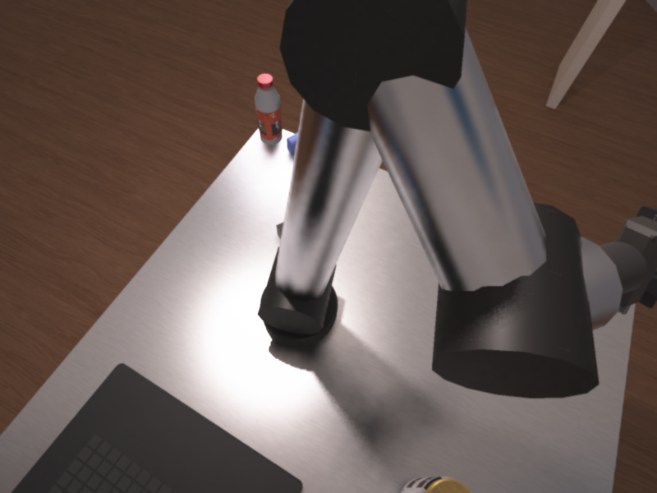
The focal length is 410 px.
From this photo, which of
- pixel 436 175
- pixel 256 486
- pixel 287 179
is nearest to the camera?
pixel 436 175

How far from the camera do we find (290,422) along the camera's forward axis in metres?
0.651

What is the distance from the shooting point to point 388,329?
2.410 ft

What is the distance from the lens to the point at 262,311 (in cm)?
62.8

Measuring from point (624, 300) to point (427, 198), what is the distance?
0.240m

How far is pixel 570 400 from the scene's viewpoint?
2.247ft

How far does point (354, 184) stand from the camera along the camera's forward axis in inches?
14.31

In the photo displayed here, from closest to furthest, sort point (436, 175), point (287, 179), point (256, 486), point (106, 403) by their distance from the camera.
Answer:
point (436, 175)
point (256, 486)
point (106, 403)
point (287, 179)

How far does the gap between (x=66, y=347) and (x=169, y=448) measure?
1.208 m

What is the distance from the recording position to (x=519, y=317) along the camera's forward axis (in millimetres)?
251

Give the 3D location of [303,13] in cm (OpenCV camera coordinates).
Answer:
(-1.3, -12.3, 21.8)

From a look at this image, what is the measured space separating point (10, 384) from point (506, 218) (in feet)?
6.011

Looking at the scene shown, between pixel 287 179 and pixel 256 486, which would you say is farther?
pixel 287 179

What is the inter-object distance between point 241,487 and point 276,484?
51mm

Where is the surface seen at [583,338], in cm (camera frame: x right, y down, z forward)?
(15.7, 5.6, 25.3)

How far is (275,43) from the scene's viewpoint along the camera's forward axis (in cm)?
254.8

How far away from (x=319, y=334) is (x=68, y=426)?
0.405 m

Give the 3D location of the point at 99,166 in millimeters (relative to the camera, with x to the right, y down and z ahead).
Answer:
(-1114, -390, 2004)

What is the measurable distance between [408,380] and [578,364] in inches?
18.74

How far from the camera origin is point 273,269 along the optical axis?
2.144 ft

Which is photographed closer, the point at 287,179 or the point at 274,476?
the point at 274,476

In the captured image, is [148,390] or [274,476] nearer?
[274,476]

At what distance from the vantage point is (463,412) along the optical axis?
66.8 cm
